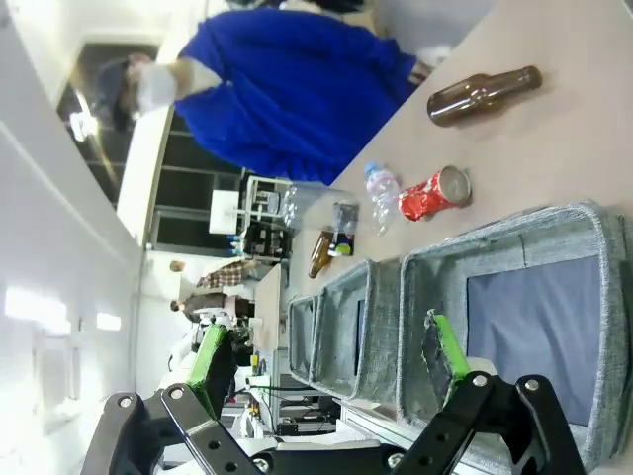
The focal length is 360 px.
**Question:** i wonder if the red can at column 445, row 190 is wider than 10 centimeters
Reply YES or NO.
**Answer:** NO

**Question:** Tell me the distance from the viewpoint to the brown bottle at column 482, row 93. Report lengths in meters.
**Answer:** 0.376

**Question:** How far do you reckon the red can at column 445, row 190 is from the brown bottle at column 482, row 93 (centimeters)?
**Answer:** 13.7

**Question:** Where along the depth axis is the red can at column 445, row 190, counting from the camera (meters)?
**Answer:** 0.453

